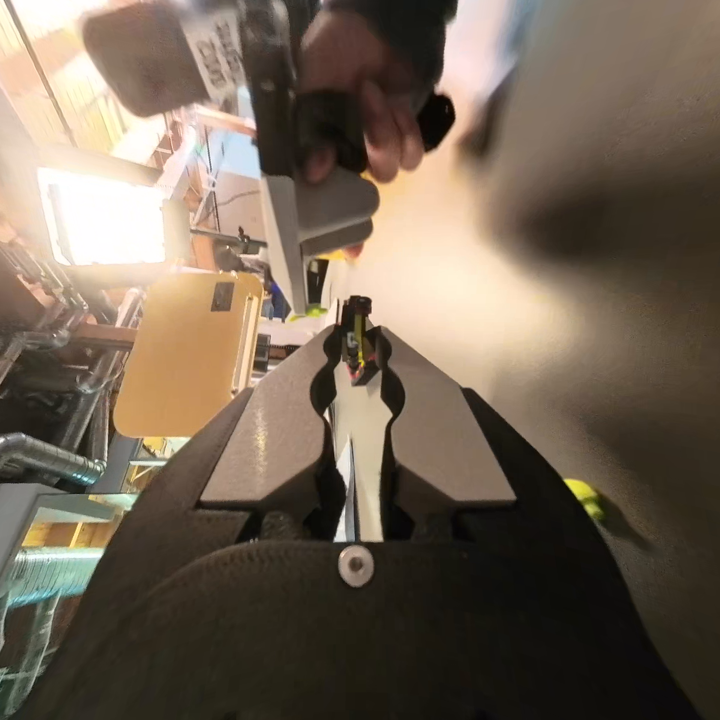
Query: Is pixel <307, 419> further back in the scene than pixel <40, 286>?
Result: nope
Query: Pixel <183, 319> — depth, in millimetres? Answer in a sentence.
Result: The estimated depth of pixel <183, 319> from the camera is 605 mm.
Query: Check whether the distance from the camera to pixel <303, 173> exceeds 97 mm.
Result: yep
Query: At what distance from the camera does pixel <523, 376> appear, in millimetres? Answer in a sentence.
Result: The estimated depth of pixel <523, 376> from the camera is 117 mm.
